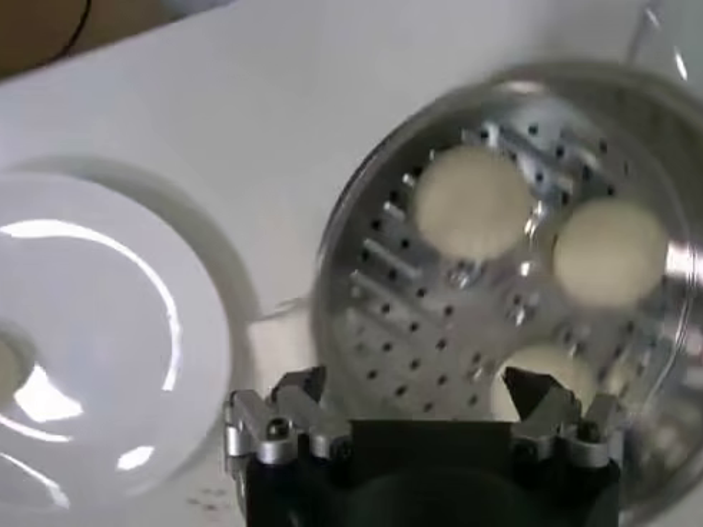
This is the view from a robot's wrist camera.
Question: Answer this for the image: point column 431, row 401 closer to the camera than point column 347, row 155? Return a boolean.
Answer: True

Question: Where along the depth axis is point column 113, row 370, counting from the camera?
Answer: 0.478 m

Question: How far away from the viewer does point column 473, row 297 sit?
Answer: 0.337 m

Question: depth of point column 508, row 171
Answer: 0.297 m

